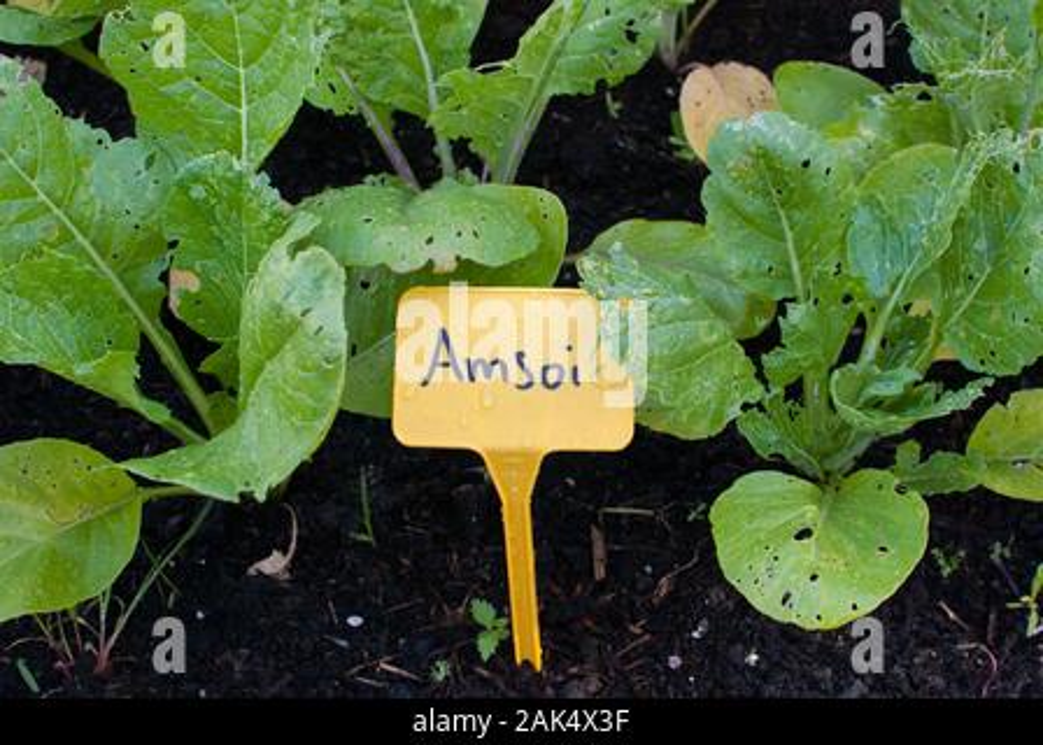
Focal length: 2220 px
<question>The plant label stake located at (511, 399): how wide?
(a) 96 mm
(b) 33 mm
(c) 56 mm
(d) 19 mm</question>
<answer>c</answer>
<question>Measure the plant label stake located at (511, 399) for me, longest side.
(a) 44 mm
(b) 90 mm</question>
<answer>b</answer>
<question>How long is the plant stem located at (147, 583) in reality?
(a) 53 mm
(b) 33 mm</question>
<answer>a</answer>
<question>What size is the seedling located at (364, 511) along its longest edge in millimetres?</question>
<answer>20 mm</answer>
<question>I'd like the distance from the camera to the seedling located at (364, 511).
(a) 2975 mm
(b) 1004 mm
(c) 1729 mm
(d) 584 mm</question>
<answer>d</answer>
